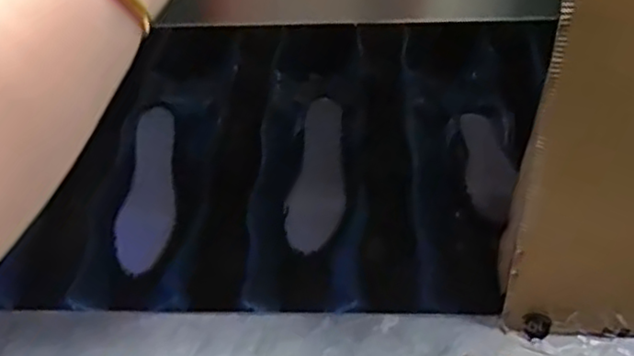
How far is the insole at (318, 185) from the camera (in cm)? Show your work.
Edge pixels: (339, 105), (303, 252)
Actual size ~ 18.1 cm
Apparent size = sqrt((339 - 303)**2 + (252 - 105)**2) = 151 px
Focal length ~ 680 px
Depth = focal length * actual size / apparent size = 680 * 18.1 / 151 = 81.5 cm
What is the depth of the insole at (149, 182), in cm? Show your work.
Edge pixels: (169, 110), (132, 274)
Actual size ~ 20.0 cm
Apparent size = sqrt((169 - 132)**2 + (274 - 110)**2) = 168 px
Depth = focal length * actual size / apparent size = 680 * 20.0 / 168 = 81.0 cm
